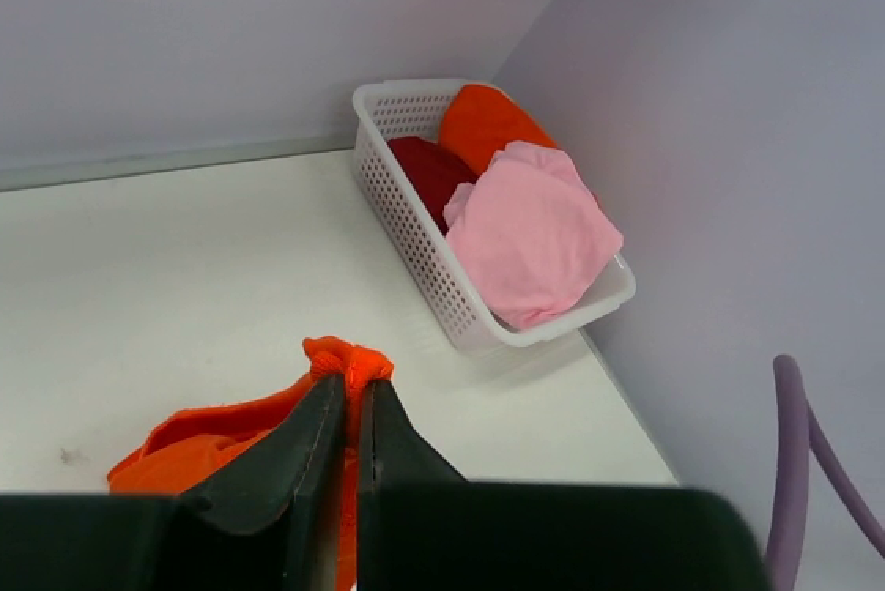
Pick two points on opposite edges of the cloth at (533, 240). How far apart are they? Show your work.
Real size ≈ 18.4 cm
Edge pixels: (487, 170), (575, 303)
Size in the image = √((575 − 487)² + (303 − 170)²) = 159 px
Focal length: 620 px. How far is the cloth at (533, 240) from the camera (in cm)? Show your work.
Depth = focal length × real size / size in the image = 620 × 18.4 / 159 = 71.7 cm
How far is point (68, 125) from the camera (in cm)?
57.9
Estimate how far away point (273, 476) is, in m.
0.09
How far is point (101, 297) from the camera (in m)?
0.55
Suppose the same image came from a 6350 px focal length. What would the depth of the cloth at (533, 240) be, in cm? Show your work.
Depth = focal length × real size / size in the image = 6350 × 18.4 / 159 = 734.8 cm
